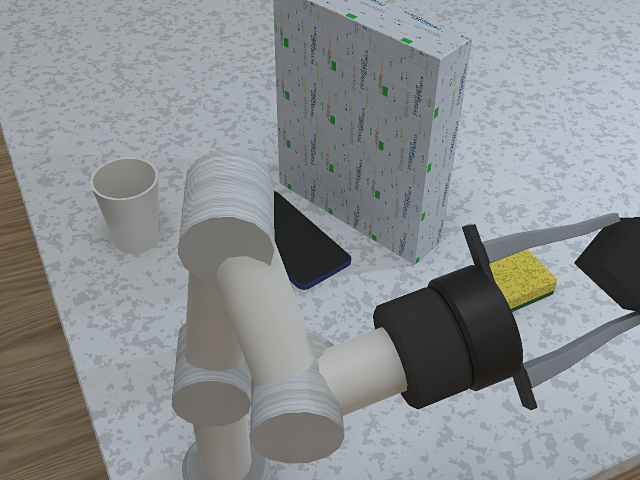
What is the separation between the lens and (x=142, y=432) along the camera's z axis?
80.4cm

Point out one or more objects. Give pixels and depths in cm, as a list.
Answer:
- box (370, 115): 88.5 cm

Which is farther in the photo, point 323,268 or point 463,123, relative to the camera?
point 463,123

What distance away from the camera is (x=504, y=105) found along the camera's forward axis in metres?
1.202

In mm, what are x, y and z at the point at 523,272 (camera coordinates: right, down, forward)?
(227, 36, 927)

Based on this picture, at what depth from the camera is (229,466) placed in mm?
706

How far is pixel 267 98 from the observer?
121.0cm

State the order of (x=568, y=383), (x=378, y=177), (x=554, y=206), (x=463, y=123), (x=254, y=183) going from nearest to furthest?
1. (x=254, y=183)
2. (x=568, y=383)
3. (x=378, y=177)
4. (x=554, y=206)
5. (x=463, y=123)

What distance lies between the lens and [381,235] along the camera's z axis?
3.223ft

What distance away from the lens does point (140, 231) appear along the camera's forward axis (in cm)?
95.3

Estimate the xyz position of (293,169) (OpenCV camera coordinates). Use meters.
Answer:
(-0.033, -0.088, 1.035)

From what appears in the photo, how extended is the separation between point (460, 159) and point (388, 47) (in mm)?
331

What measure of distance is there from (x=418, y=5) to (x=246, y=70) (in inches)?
13.59

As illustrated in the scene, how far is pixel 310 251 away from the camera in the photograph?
0.973 metres

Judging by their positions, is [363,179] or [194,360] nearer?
[194,360]

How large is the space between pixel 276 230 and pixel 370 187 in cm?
13.0

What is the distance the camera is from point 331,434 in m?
0.526

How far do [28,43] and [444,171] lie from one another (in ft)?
2.491
